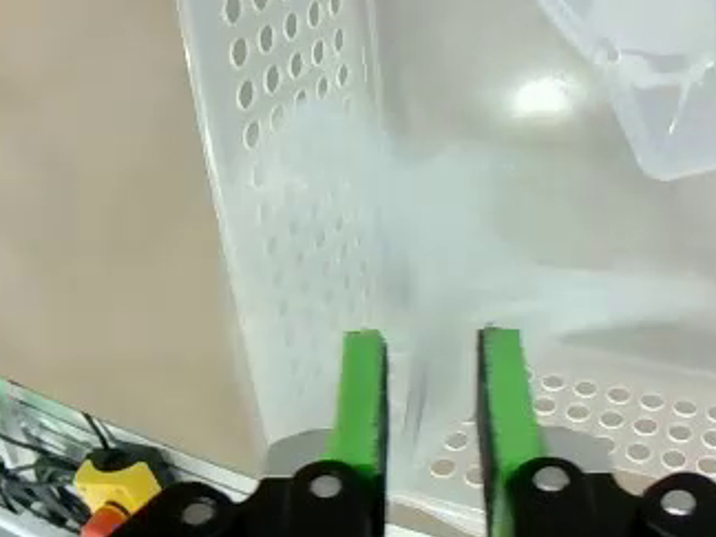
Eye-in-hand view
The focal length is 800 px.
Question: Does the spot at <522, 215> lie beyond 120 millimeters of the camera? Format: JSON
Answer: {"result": true}

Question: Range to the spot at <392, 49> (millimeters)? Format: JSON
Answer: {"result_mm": 255}

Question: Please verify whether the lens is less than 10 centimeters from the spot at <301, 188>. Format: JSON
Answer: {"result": false}

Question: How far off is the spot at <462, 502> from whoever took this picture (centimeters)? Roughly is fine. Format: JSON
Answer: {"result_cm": 23}

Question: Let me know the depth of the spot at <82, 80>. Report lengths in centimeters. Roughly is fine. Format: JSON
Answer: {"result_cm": 33}

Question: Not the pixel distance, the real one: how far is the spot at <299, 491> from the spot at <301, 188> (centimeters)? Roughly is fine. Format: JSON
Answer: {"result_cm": 15}

